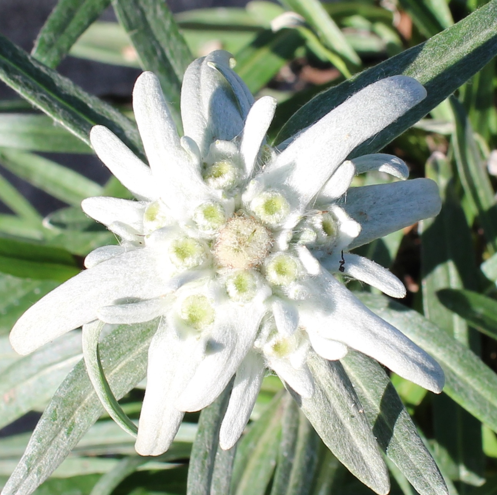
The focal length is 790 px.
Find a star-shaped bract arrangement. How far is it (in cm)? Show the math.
Pixel: (243, 247)
Endpoints: (19, 352), (425, 95)
Size in pixels = sqrt((425 - 19)**2 + (352 - 95)**2) = 481 px
True size ~ 6.3 cm
Depth = focal length * true size / size in pixels = 790 * 6.3 / 481 = 10.3 cm
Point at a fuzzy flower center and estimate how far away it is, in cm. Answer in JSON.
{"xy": [242, 243], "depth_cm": 10.1}
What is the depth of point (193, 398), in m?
0.10
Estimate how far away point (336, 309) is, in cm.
10.1
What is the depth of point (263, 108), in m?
0.10
